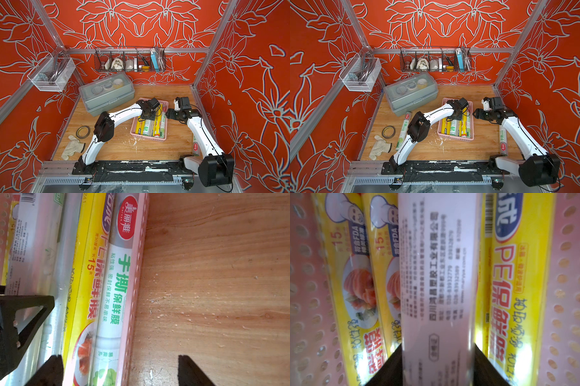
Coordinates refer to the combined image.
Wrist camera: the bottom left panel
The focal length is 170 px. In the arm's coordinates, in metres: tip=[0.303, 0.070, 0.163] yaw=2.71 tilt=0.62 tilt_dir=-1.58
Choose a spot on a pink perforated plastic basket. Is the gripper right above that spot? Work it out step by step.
Pink perforated plastic basket: at (138, 234)
Going straight down, the gripper lands at: (153, 320)
Offset right in the picture ≈ -0.005 m
Offset up in the picture ≈ 0.092 m
Picture right, in the arm's axes = (cos(yaw), sin(yaw)) = (cos(2.71), sin(2.71)) = (-0.908, 0.418)
Picture up, in the arm's axes = (-sin(yaw), cos(yaw)) = (-0.418, -0.908)
Move = offset right × picture right + offset up × picture up = -0.005 × (-0.908, 0.418) + 0.092 × (-0.418, -0.908) = (-0.034, -0.086) m
Target = tip + move = (0.303, 0.070) + (-0.034, -0.086) = (0.269, -0.016) m
Length of the move = √((-0.034)² + (-0.086)²) = 0.092 m
Lined up (within 0.02 m)? 0.092 ≥ 0.02, so no
